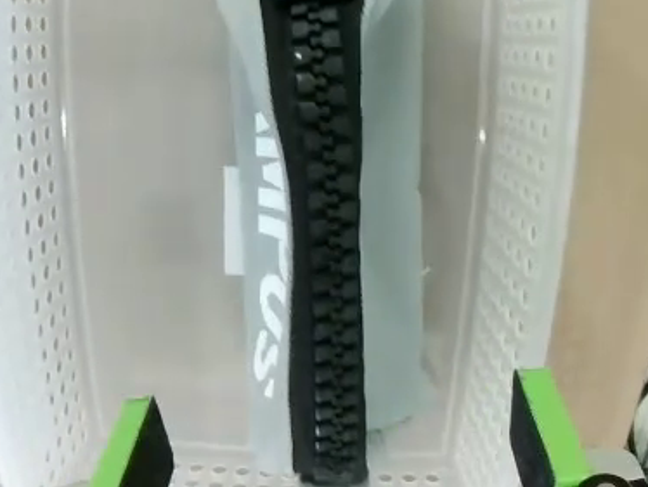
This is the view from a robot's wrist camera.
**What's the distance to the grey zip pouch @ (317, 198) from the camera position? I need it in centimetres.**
Roughly 17.2 centimetres.

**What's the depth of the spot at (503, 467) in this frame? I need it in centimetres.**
Estimated at 23.8 centimetres.

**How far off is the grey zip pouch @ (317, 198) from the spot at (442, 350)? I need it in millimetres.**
Around 147 millimetres.

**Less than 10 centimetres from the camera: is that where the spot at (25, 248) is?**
No.

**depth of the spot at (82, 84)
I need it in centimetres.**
The camera is 25.8 centimetres from the spot at (82, 84).

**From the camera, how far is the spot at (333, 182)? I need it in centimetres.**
Roughly 17.3 centimetres from the viewpoint.

